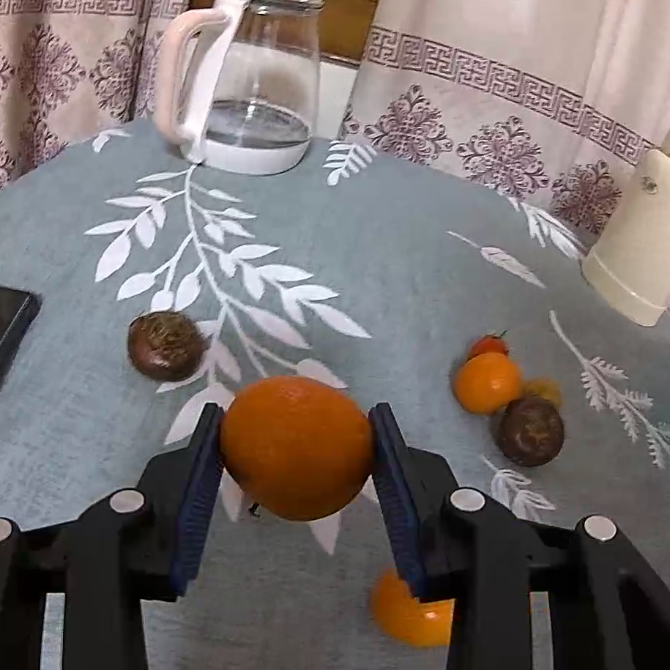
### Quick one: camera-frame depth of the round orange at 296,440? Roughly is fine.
95 mm.

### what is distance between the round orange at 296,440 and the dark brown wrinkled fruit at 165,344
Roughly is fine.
140 mm.

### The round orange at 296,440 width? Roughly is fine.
37 mm.

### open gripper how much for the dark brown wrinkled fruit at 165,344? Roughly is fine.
41 mm.

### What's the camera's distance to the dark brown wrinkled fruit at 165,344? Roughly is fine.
219 mm.

